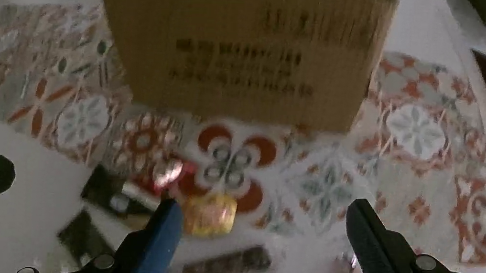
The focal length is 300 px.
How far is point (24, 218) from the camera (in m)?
0.20
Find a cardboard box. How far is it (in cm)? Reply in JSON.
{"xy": [245, 23], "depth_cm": 20.2}
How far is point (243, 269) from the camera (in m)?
0.19
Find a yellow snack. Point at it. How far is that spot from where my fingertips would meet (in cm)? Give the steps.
Where the fingertips would meet: at (267, 204), depth ≈ 12.9 cm
Yellow snack: at (208, 215), depth ≈ 21.2 cm
Ahead = object depth - fingertip depth = 21.2 - 12.9 = 8.3 cm
Right of the fingertips ≈ -4.4 cm
Down from the fingertips ≈ 3.3 cm
Total distance = sqrt(ahead^2 + right^2 + down^2) = sqrt(8.3^2 + (-4.4)^2 + 3.3^2) = 10.0 cm
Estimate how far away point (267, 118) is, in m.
0.28
